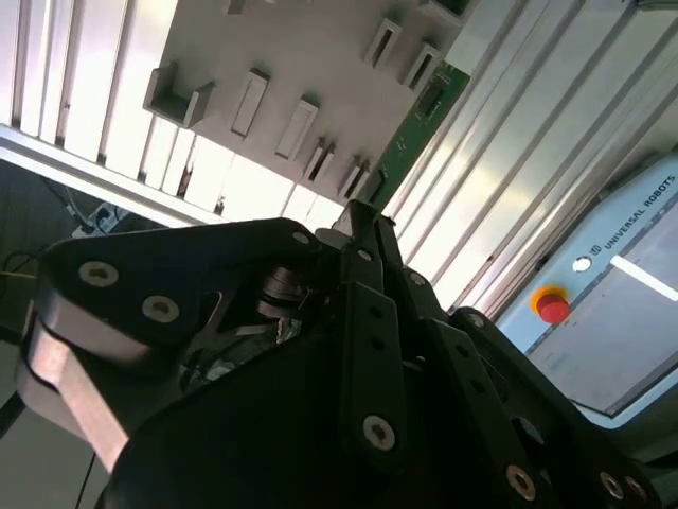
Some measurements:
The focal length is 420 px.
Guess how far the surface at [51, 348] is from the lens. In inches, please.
about 2.9 inches
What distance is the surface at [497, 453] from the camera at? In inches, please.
about 2.8 inches
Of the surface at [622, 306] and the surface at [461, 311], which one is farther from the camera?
the surface at [622, 306]
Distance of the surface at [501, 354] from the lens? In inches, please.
about 4.4 inches
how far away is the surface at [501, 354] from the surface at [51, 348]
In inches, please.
about 4.0 inches
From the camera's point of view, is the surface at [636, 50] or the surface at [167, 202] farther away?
the surface at [167, 202]
